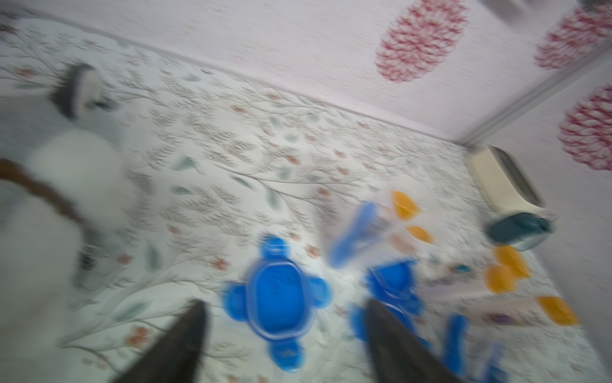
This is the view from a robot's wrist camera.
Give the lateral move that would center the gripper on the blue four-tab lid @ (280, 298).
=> 1.3cm left
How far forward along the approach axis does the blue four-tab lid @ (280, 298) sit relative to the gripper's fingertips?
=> 10.9cm
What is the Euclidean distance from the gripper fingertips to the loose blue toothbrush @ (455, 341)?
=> 37.1cm
